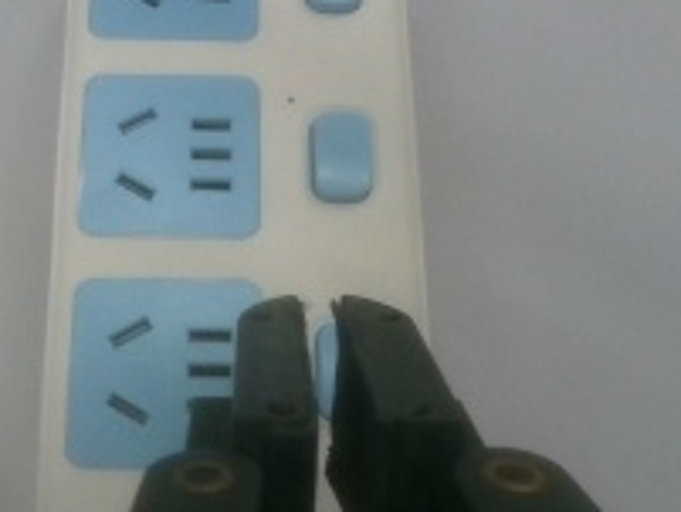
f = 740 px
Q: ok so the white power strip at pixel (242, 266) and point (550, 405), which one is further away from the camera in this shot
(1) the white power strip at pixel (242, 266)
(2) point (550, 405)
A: 2
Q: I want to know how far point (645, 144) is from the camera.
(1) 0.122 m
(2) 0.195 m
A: 2
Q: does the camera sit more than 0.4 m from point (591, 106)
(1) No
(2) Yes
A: 1
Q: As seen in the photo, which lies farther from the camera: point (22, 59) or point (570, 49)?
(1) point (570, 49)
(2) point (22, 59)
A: 1
